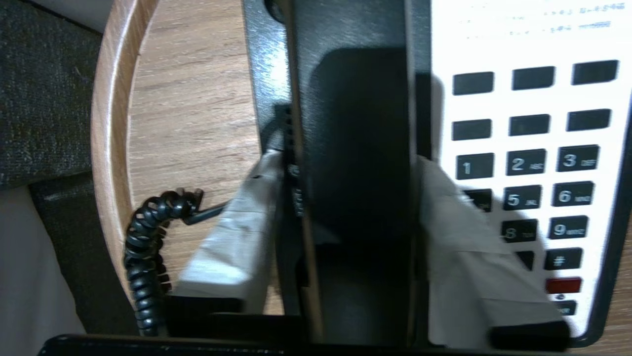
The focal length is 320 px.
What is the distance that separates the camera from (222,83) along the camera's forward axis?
175 mm

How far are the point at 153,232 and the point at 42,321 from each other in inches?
16.04

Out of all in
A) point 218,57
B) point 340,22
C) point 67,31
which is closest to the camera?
point 340,22

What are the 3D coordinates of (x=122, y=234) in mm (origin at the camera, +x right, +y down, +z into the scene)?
(-111, 29, 184)

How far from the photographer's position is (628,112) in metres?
0.133

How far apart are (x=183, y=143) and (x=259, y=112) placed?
5.1 centimetres

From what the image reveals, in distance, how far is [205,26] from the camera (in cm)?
17.1

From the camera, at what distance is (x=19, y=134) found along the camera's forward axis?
414 mm

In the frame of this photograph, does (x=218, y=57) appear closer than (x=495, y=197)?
No

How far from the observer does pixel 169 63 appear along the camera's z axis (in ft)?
0.572

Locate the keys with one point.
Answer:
[523,162]

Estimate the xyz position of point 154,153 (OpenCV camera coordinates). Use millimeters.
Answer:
(-91, -17, 181)

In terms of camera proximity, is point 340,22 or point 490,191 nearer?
point 340,22

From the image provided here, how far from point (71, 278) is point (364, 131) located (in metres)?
0.585

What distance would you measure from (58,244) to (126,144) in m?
0.433

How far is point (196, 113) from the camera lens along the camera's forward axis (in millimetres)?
178

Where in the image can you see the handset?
(356, 148)

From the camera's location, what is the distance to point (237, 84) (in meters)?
0.174

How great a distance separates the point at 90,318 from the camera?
1.734ft
